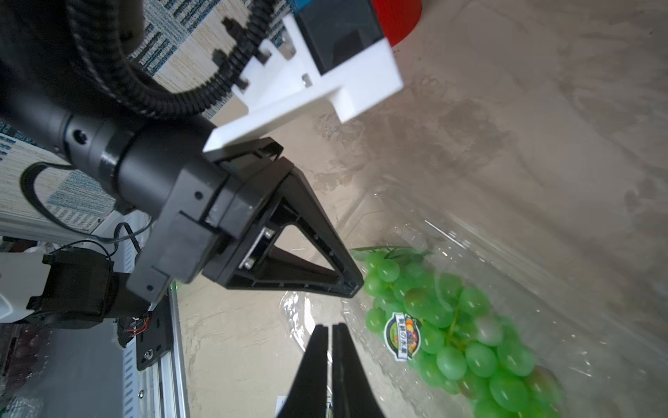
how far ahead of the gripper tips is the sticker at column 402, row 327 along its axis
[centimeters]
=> About 3.5 centimeters along the axis.
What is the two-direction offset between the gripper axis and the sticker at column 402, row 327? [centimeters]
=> It's 4.3 centimeters to the right and 3.7 centimeters down in the gripper's frame.
